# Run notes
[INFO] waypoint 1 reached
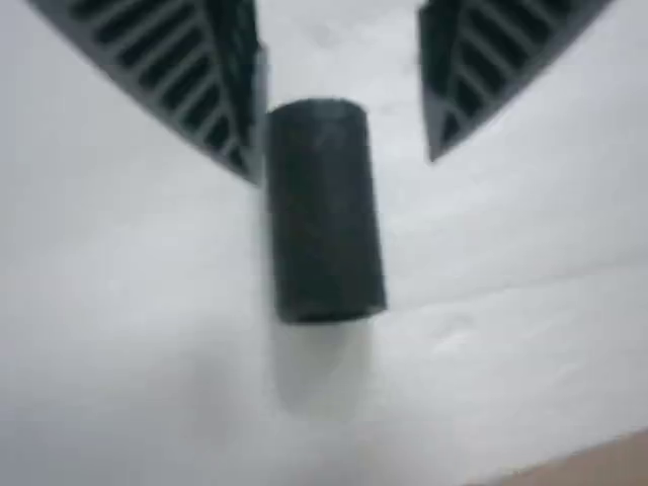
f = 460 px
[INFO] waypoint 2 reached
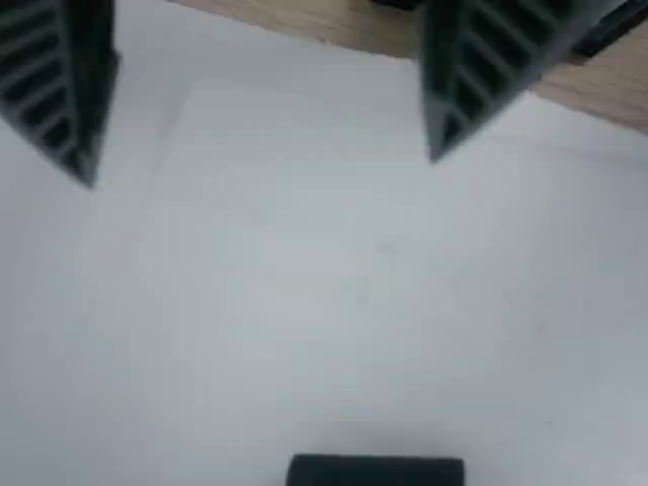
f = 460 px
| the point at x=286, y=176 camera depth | 20.8 cm |
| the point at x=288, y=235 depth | 21.6 cm |
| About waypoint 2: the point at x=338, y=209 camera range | 21.2 cm |
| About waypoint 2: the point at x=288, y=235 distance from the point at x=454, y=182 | 8.0 cm |
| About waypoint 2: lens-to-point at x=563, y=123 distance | 19.5 cm |
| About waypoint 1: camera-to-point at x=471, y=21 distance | 7.1 cm |
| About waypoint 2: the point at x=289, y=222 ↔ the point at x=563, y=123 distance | 12.7 cm |
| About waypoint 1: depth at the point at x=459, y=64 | 7.8 cm |
